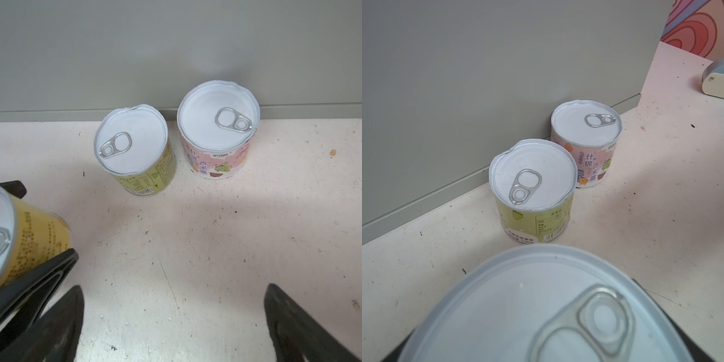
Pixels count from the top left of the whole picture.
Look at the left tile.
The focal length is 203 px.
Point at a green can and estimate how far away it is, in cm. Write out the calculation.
Pixel: (134, 141)
Edges: (98, 161), (169, 143)
Size in the image = √((169 − 98)² + (161 − 143)²) = 73 px
Real size ≈ 7.0 cm
Depth = focal length × real size / size in the image = 203 × 7.0 / 73 = 19.5 cm
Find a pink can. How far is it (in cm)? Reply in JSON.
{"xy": [219, 119], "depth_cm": 18.8}
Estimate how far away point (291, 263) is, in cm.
19.0
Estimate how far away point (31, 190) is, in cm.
27.1
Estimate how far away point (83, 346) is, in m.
0.20
